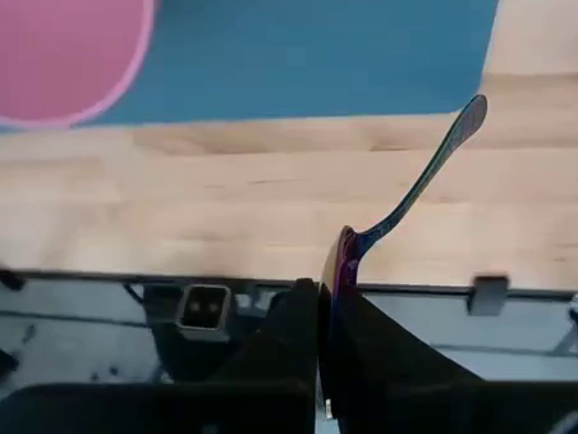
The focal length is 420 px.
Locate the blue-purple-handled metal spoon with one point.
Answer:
[421,182]

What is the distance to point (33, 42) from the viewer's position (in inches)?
7.57

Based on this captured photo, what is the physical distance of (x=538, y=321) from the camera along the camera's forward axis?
36.9 cm

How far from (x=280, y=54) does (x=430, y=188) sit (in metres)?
0.132

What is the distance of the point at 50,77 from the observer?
0.186m

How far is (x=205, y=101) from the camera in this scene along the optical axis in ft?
0.822

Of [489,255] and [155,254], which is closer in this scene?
[489,255]

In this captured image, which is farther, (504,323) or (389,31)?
(504,323)

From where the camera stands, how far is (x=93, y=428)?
3.5cm

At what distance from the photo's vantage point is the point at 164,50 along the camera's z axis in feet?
0.751

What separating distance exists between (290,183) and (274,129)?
4.7 centimetres

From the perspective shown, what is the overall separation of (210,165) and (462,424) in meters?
0.266

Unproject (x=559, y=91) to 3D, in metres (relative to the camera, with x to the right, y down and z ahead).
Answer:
(0.141, -0.065, 0.216)

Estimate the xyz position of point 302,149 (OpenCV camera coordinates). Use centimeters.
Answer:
(0.9, -4.3, 26.8)

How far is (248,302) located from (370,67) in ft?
0.828

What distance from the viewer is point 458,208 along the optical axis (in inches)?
11.30

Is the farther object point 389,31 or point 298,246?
point 298,246

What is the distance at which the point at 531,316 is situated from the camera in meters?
0.365
